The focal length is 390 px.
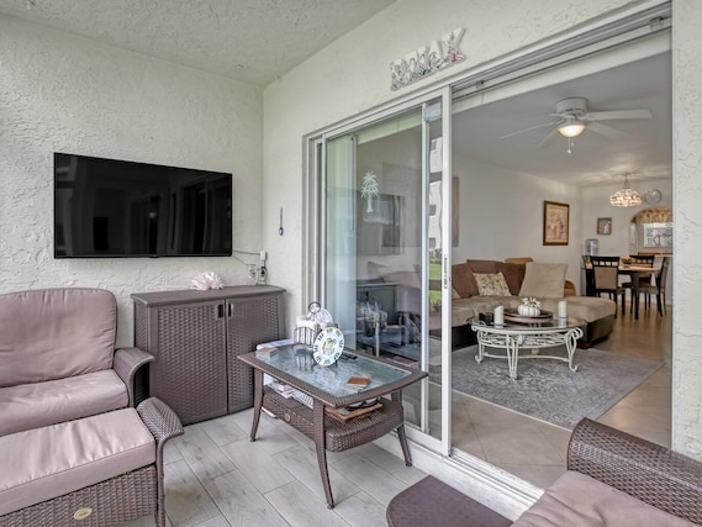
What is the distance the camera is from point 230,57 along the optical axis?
3.12 m

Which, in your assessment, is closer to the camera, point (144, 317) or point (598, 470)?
point (598, 470)

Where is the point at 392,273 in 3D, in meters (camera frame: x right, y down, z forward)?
(0.29, 0.07, 2.68)

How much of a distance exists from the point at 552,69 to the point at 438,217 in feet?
2.99

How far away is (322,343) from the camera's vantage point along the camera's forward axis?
2321mm

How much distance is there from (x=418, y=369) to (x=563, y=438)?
44.0 inches

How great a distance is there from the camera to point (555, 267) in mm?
5825

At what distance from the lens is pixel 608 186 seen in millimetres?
8169

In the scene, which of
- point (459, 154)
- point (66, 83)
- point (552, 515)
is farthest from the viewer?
point (459, 154)

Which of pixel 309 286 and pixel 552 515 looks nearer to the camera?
pixel 552 515

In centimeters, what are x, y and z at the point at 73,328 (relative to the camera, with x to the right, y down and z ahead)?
(-184, 43, 261)

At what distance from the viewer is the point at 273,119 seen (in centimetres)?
361

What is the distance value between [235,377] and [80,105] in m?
2.27

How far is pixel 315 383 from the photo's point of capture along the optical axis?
2.03m

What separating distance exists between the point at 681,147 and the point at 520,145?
4.07 meters

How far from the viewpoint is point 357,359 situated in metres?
2.46

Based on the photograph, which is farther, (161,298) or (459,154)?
(459,154)

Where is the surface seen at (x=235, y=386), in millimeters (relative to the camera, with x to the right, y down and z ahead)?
(-897, 955, 3049)

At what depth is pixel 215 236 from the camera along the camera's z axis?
3.40 m

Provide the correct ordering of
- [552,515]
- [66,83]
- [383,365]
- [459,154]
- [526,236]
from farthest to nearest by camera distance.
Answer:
[526,236], [459,154], [66,83], [383,365], [552,515]

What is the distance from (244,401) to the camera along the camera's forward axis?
3.11 meters

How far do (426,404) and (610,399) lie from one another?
1800 mm

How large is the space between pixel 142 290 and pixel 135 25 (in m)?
1.89
